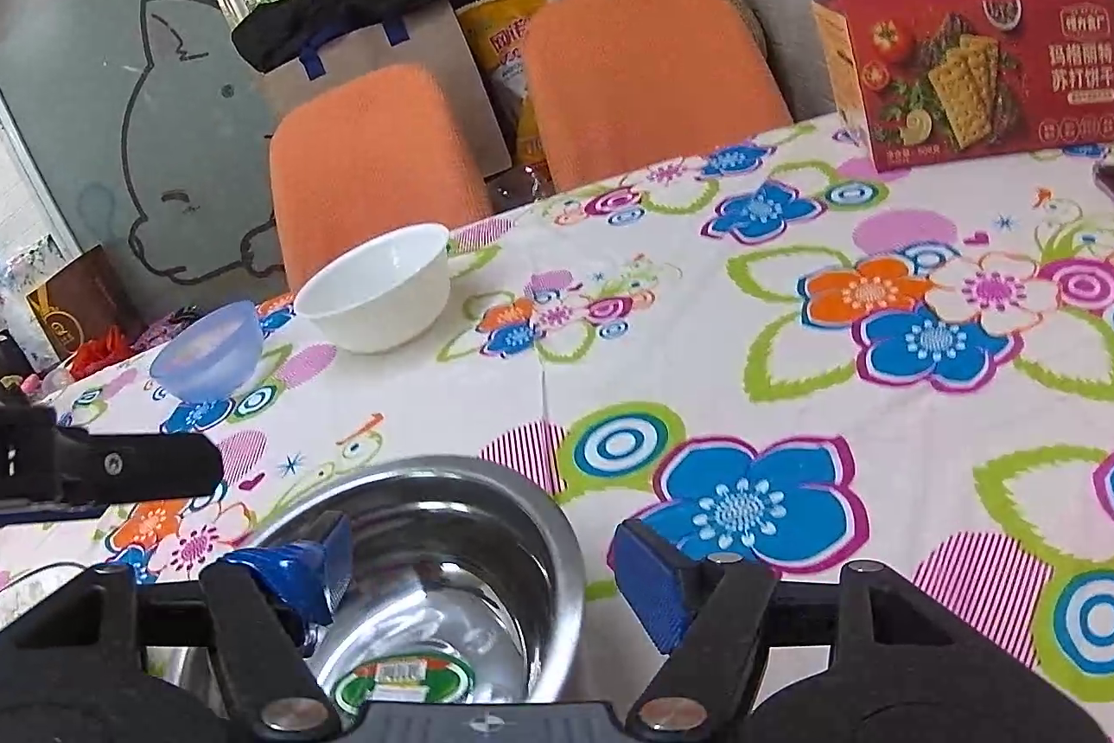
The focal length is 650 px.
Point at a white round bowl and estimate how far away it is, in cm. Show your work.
Position in the image: (391, 297)
Opposite edges: (317, 326), (447, 261)
Span in the image = sqrt((447 - 317)^2 + (326 - 261)^2) = 145 px
Actual span: about 9.3 cm
Distance from the camera = focal length * actual span / span in the image = 650 * 9.3 / 145 = 41.7 cm
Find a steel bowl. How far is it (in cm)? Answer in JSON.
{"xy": [467, 562], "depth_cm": 22.2}
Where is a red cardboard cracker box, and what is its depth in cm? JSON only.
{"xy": [962, 48], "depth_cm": 29.9}
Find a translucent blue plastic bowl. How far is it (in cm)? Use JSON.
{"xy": [213, 360], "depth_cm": 44.2}
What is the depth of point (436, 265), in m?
0.403
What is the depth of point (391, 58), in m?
1.160
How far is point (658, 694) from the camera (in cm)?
6.1
